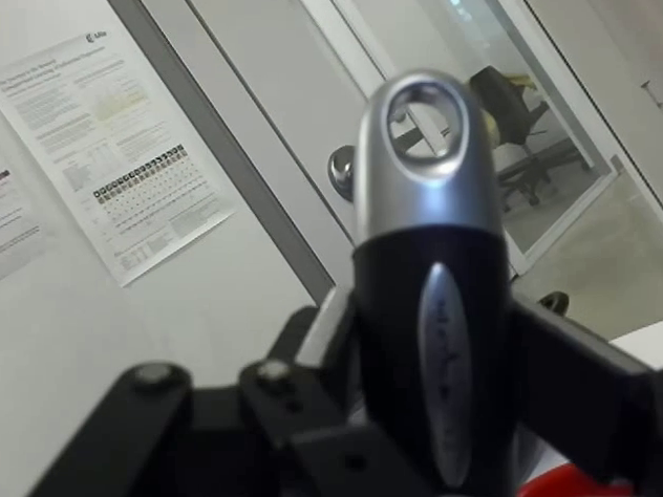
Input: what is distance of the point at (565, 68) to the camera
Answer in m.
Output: 1.82 metres.
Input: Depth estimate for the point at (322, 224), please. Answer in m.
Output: Around 1.25 metres.
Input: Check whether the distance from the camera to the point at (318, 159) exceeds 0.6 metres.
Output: yep
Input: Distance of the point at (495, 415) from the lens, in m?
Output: Estimated at 0.15 metres.
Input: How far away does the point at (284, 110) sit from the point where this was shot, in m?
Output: 1.25 metres, roughly.
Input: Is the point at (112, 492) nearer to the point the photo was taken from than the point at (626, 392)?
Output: yep
